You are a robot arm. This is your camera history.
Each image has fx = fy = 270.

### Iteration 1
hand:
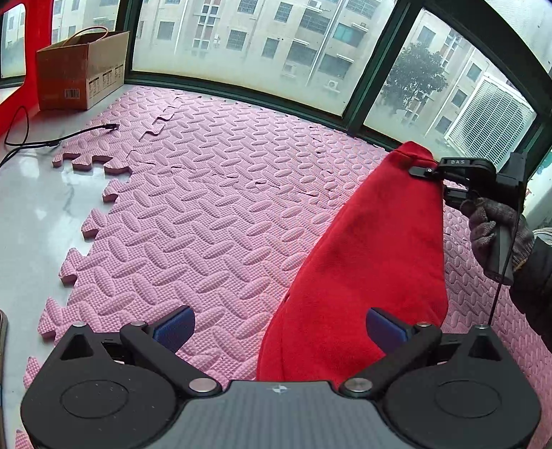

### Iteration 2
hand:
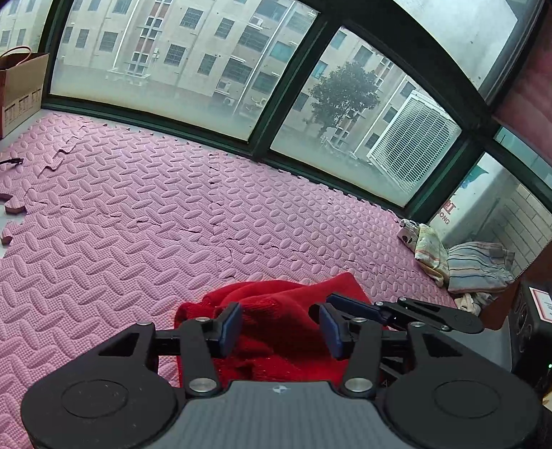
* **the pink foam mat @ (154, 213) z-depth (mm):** 335
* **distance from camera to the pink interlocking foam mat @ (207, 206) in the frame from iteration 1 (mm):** 288
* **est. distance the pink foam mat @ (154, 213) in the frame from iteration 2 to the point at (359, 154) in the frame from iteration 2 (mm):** 604
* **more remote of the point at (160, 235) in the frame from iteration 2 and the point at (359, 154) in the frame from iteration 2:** point at (359, 154) in the frame from iteration 2
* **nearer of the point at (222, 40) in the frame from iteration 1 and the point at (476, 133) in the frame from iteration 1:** point at (222, 40) in the frame from iteration 1
